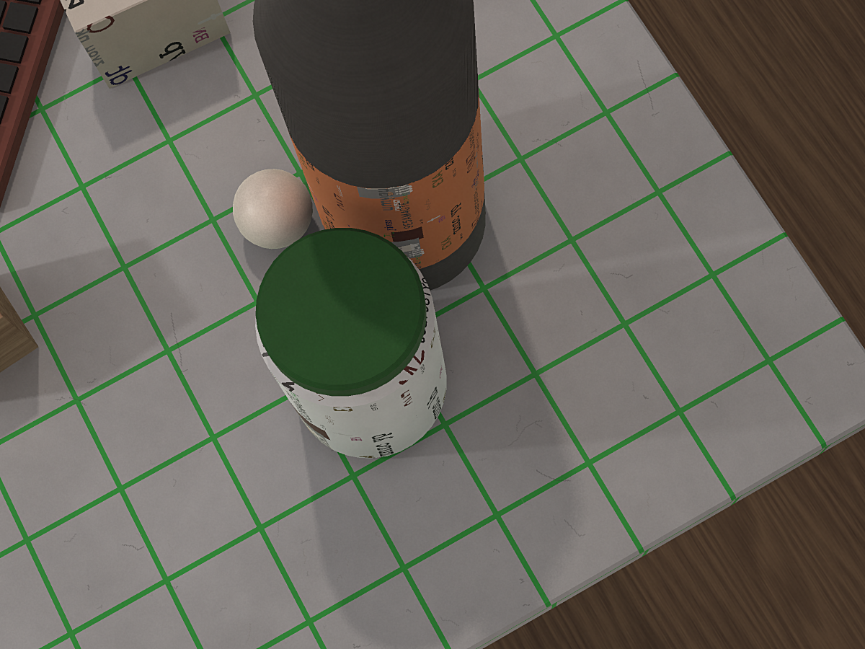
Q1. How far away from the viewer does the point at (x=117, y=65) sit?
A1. 81.1 cm

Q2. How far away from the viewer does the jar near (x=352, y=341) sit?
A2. 63.0 cm

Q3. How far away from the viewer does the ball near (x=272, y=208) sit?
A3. 76.0 cm

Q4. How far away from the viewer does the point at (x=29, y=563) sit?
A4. 75.6 cm

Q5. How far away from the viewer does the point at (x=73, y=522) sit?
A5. 76.1 cm

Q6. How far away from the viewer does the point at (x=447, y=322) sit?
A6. 78.0 cm

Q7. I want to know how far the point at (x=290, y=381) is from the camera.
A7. 64.4 cm

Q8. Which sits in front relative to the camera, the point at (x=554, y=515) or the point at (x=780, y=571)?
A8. the point at (x=554, y=515)

